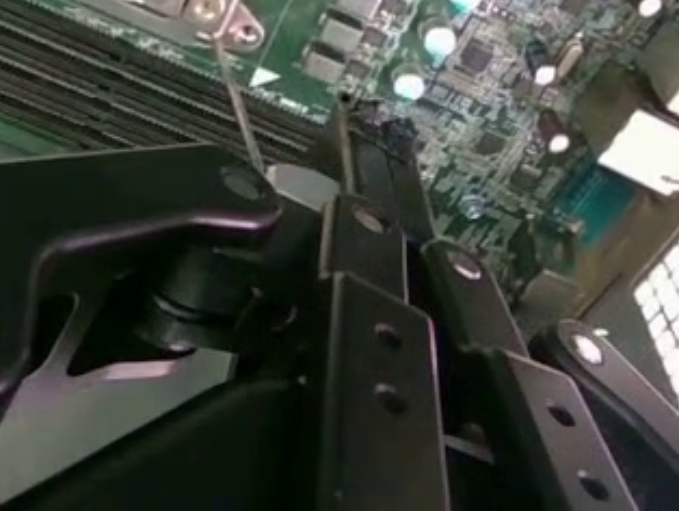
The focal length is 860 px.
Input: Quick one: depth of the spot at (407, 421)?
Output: 82 millimeters
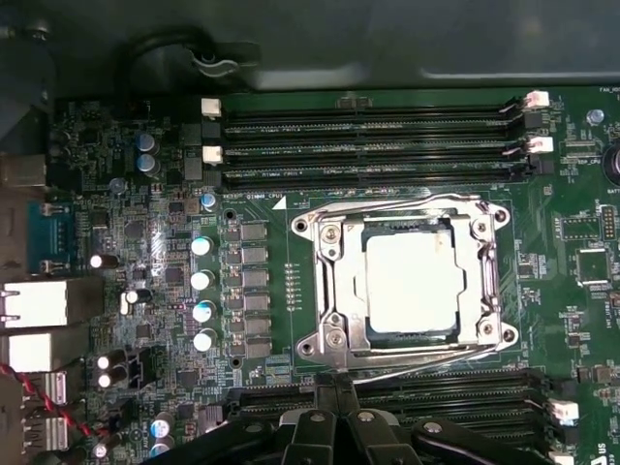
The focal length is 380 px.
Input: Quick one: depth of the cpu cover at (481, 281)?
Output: 173 millimeters
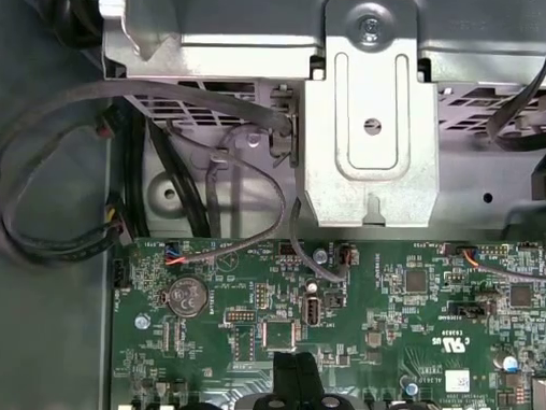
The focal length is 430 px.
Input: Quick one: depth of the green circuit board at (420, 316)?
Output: 232 millimeters
